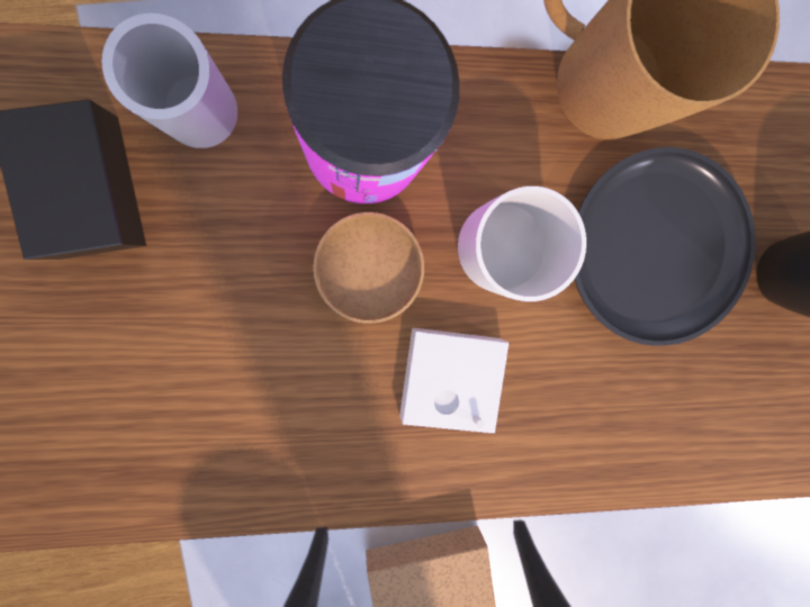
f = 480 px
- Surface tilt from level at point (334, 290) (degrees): 0°
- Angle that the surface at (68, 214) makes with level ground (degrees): 0°
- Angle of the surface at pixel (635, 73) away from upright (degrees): 0°
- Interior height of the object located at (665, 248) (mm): 10 mm
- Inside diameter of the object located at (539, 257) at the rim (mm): 59 mm
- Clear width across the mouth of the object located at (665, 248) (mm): 125 mm
